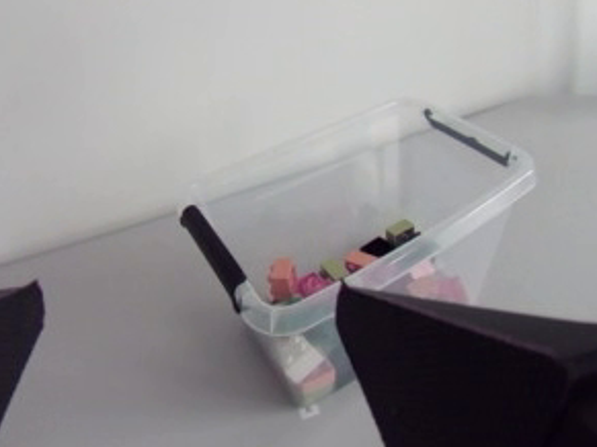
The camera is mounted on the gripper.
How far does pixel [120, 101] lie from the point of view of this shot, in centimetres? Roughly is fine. 57 centimetres
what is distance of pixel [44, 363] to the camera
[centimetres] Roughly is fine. 47 centimetres
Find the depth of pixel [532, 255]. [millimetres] 531 millimetres
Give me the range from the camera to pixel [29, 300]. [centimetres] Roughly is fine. 9 centimetres
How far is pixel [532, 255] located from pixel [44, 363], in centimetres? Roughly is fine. 60 centimetres
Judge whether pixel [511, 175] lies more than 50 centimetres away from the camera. no
